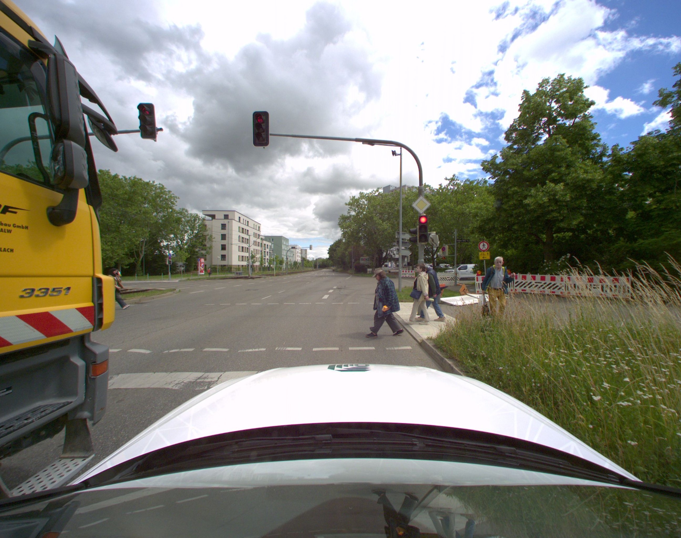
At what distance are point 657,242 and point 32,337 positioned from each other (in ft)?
54.8

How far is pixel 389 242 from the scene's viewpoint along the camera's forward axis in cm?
4338

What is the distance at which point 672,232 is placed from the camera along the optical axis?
33.0 ft

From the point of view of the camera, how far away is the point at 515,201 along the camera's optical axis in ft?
46.3

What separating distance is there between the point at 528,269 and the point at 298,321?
52.7 feet

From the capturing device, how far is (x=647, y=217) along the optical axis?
1214 cm

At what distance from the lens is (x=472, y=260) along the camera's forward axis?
63.7 feet

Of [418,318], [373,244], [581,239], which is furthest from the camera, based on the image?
[373,244]

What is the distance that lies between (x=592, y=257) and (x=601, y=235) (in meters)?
2.84

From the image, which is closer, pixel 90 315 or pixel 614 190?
pixel 90 315

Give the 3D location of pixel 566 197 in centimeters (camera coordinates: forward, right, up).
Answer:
(1198, 1038, 323)

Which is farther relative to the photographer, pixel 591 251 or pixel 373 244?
pixel 373 244

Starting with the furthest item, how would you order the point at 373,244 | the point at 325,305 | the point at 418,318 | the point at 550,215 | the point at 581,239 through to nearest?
the point at 373,244, the point at 581,239, the point at 550,215, the point at 325,305, the point at 418,318

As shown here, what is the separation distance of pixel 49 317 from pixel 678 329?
5.40 meters

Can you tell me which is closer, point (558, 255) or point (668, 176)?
point (668, 176)

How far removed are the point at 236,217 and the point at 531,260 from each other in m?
74.2

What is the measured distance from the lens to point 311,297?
13196mm

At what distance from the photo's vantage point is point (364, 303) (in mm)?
10998

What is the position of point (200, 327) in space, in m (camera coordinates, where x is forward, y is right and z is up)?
(6.80, -3.87, -1.57)

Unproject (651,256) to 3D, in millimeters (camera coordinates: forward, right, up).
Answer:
(12454, 14966, 547)

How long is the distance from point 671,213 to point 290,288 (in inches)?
786

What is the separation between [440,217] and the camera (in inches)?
1343

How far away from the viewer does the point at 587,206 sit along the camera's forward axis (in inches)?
508
